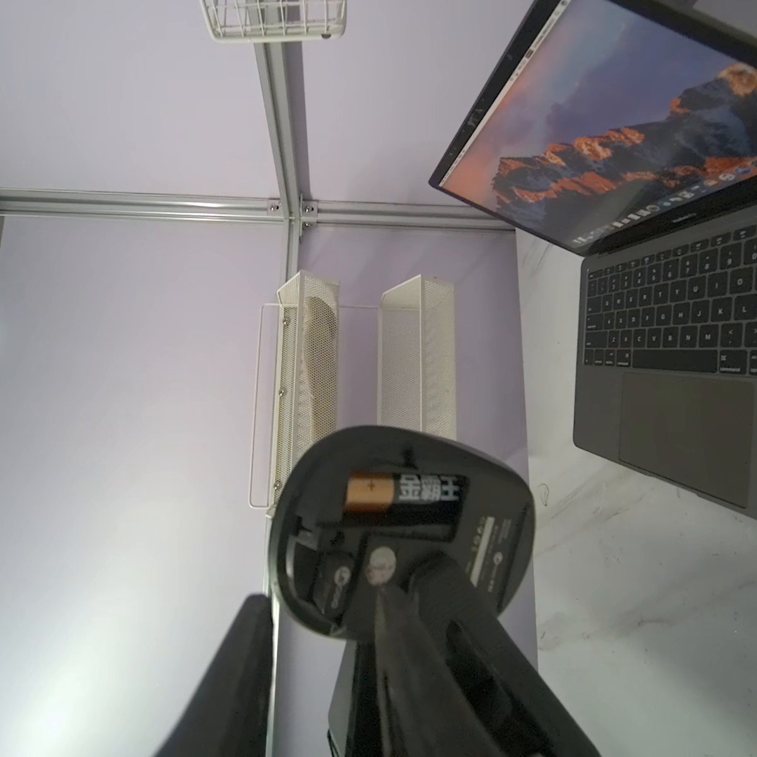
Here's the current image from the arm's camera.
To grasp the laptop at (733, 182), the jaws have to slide right.
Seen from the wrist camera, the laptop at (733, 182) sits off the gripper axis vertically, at 64mm up.
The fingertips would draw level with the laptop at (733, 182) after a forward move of 265mm.
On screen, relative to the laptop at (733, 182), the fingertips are lower.
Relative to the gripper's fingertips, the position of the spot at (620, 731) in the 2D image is lower.
